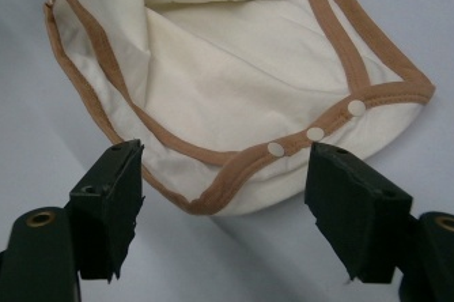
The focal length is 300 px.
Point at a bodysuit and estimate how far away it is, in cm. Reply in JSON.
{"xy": [234, 63], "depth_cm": 17.9}
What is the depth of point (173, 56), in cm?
19.8
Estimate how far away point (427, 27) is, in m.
0.196
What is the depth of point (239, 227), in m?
0.142
